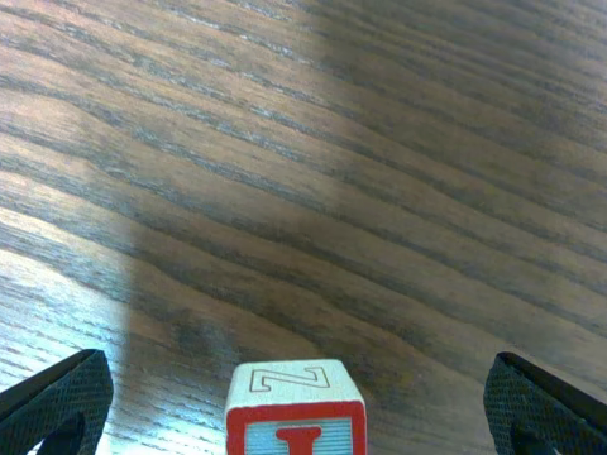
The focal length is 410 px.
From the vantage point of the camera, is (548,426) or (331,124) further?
(331,124)

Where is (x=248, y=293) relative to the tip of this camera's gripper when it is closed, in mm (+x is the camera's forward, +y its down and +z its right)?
(21, -15, -13)

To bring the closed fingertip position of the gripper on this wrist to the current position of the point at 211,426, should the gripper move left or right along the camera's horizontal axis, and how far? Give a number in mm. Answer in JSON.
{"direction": "left", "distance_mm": 23}

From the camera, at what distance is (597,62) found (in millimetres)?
129

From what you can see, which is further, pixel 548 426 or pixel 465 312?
pixel 465 312

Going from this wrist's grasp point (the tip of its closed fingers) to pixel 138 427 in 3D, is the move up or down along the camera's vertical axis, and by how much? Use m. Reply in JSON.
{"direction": "down", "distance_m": 0.022}

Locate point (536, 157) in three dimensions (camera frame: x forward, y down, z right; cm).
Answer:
(12.6, -2.1, 7.1)

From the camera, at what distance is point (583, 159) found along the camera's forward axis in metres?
0.127

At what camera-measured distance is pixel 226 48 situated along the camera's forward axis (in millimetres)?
118

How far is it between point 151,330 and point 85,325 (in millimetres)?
18

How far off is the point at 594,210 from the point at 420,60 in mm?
71

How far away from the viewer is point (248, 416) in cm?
8.5

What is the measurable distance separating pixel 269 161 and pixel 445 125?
0.054 meters

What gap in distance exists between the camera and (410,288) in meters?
0.121

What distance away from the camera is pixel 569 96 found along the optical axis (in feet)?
0.419

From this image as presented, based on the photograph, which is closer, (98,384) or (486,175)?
(98,384)

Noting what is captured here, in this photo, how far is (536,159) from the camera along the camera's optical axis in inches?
4.95

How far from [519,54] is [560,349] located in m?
0.091

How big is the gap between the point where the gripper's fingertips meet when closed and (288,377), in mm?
4

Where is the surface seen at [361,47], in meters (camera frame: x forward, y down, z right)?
(0.122, -0.053, 0.017)

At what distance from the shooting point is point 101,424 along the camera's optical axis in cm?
9.2

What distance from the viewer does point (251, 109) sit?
11.8 centimetres

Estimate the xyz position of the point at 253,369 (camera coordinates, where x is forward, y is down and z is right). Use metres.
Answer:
(0.105, 0.037, -0.013)
